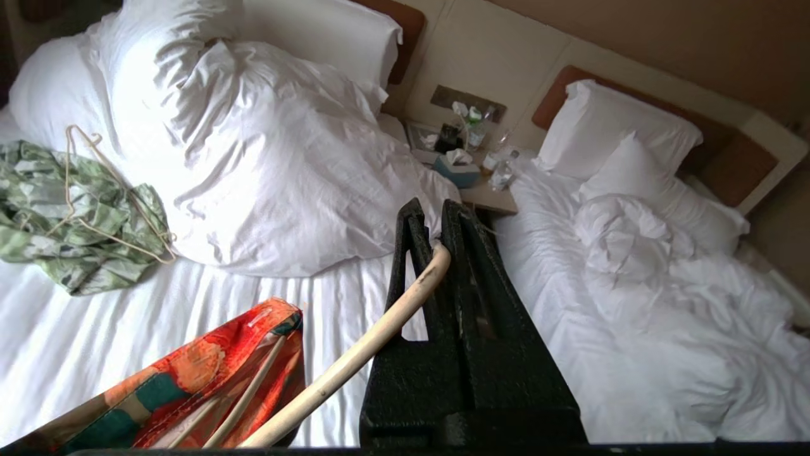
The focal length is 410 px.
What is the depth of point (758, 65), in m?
1.858
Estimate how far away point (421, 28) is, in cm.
154.1
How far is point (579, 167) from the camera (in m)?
1.871
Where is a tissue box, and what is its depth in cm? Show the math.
Location: (471, 173)
Edge pixels: (433, 166), (477, 179)
Size in pixels = √((477 − 433)² + (179 − 166)²) = 46 px
Real size ≈ 18.8 cm
Depth = focal length × real size / size in pixels = 410 × 18.8 / 46 = 167.6 cm
